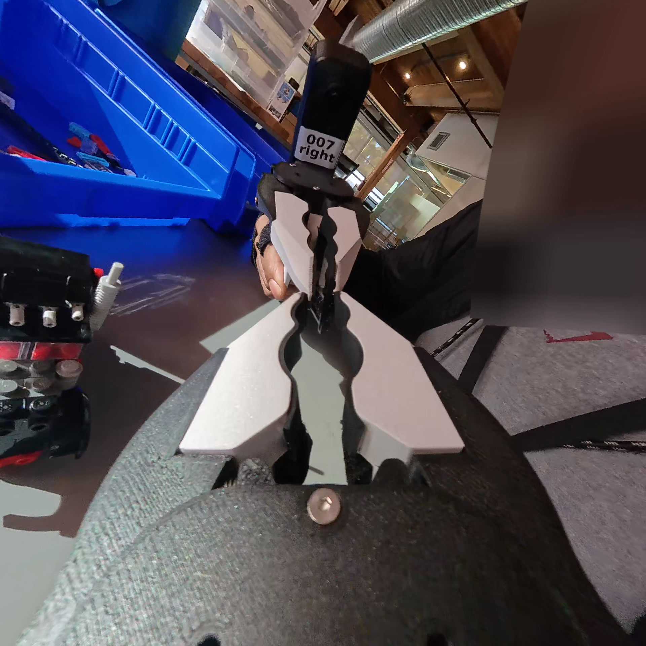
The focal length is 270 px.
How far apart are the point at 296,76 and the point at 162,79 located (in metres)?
5.206

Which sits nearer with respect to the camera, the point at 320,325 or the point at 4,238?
the point at 4,238

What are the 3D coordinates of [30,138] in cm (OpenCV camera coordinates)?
(-24.8, -15.7, 23.0)

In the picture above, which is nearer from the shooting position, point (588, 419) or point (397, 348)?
point (397, 348)

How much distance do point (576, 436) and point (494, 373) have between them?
7.3 centimetres

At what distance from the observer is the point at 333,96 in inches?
7.87

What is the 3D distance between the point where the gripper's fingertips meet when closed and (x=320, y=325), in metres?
0.019

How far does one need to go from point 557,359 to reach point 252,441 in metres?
0.250

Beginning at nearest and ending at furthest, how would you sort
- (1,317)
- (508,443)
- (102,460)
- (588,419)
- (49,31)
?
(508,443)
(1,317)
(102,460)
(588,419)
(49,31)

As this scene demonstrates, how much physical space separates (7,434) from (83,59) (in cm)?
38.0

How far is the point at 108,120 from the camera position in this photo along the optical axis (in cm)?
28.5

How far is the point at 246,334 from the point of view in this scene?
10.2 cm

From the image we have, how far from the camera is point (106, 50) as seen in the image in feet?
0.877

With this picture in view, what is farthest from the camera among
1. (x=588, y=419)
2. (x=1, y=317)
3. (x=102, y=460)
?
(x=588, y=419)

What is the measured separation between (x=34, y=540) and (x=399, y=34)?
485.3cm

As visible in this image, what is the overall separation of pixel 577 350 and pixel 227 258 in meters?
0.339

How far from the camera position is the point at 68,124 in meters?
0.288

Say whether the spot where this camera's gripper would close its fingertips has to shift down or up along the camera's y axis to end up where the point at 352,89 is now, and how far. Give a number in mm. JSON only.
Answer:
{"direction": "up", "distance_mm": 152}

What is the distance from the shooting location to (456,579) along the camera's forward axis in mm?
42

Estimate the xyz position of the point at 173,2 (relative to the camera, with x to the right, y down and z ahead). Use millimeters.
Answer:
(-206, -439, 372)

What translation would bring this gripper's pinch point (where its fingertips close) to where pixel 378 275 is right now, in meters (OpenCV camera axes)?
(0.088, -0.060, 0.277)

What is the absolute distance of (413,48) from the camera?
410.0 cm

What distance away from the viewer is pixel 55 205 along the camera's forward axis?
159 mm

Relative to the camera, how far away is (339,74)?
18.8 centimetres

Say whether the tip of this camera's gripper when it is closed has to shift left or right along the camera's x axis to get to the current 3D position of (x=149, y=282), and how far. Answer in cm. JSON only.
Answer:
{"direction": "left", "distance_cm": 13.6}

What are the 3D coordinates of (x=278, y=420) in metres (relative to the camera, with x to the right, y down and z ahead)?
(-0.012, 0.025, 0.070)

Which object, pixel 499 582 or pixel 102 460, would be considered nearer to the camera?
pixel 499 582
